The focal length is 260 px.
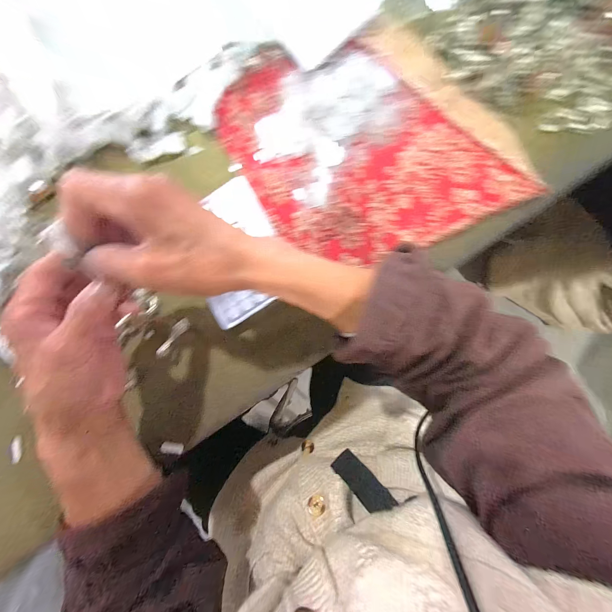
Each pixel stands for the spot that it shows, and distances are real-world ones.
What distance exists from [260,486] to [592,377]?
112.7cm

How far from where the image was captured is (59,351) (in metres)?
0.175

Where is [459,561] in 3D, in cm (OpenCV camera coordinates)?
(9.6, 15.9, 16.1)

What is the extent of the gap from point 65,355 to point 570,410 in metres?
0.343

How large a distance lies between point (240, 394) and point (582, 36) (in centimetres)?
45.6

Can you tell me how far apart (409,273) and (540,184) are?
0.174m

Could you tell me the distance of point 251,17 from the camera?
264 mm

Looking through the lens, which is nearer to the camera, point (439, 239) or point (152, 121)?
point (439, 239)

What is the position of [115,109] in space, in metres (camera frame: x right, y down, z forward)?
(-0.200, -0.206, 0.271)

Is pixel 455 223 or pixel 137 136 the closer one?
pixel 455 223

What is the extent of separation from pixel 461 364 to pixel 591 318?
2.685 ft

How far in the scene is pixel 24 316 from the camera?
7.75 inches

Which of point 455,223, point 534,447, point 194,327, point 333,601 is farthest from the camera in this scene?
point 194,327

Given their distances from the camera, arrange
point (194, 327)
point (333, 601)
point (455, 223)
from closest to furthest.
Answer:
point (333, 601), point (455, 223), point (194, 327)

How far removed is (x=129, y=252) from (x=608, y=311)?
3.362 ft

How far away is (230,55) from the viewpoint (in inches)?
10.30

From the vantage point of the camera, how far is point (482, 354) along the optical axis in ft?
0.626

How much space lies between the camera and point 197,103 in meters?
0.273

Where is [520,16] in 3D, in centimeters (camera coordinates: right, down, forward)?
(19.0, -25.6, 22.8)

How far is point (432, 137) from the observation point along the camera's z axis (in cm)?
25.1

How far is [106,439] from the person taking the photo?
216 mm

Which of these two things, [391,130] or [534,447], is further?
[391,130]

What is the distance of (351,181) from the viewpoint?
259mm
